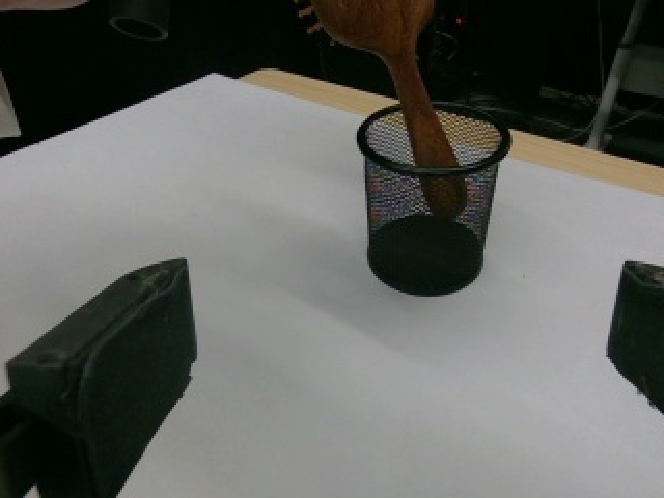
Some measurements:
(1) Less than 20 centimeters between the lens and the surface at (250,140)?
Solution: no
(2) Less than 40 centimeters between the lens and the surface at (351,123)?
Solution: no
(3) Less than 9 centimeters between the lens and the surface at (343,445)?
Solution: no
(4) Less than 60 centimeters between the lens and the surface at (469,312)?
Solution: yes
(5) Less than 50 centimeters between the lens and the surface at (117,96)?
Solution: no
